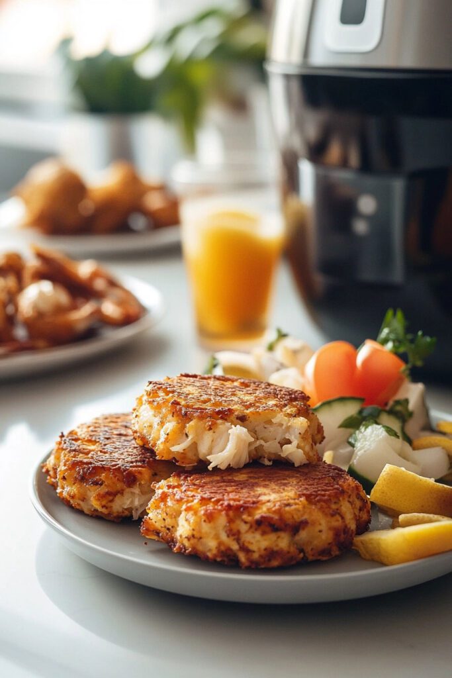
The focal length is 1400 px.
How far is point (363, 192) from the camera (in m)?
0.726
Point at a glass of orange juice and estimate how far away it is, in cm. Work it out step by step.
Position in the image: (231, 266)
Edge pixels: (228, 198), (233, 345)
Size in the image = sqrt((233 - 228)**2 + (345 - 198)**2) = 147 px
Physical size ~ 9.0 cm
Depth = focal length * physical size / size in the image = 1400 * 9.0 / 147 = 85.7 cm
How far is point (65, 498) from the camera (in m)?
0.556
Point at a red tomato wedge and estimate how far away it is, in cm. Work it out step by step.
Position in the image: (377, 373)
Edge pixels: (374, 341), (380, 406)
Size in the image = sqrt((380 - 374)**2 + (406 - 341)**2) = 65 px
Physical size ~ 3.0 cm
Depth = focal length * physical size / size in the image = 1400 * 3.0 / 65 = 64.6 cm
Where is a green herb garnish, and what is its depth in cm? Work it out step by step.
Position in the image: (404, 340)
Edge pixels: (384, 318), (424, 360)
Size in the image = sqrt((424 - 384)**2 + (360 - 318)**2) = 58 px
Physical size ~ 2.7 cm
Depth = focal length * physical size / size in the image = 1400 * 2.7 / 58 = 65.2 cm
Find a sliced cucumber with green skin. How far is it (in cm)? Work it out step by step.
Position in the image: (376, 455)
Edge pixels: (348, 471), (403, 441)
Size in the image = sqrt((403 - 348)**2 + (471 - 441)**2) = 63 px
Physical size ~ 2.6 cm
Depth = focal length * physical size / size in the image = 1400 * 2.6 / 63 = 57.8 cm
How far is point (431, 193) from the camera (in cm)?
70.1
